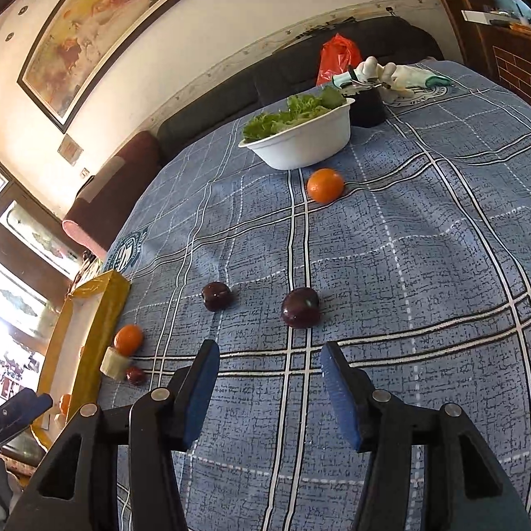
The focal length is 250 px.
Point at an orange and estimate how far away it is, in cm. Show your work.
Pixel: (326, 185)
Opposite edges: (312, 173), (337, 198)
Span in the image = √((337 − 312)² + (198 − 173)²) = 35 px
Actual span ≈ 3.2 cm
Distance from the camera = focal length × actual span / span in the image = 250 × 3.2 / 35 = 22.9 cm
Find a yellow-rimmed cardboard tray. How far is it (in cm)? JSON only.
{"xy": [65, 370], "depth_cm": 34.3}
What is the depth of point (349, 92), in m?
0.244
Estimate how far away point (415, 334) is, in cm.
13.0
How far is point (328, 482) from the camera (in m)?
0.106
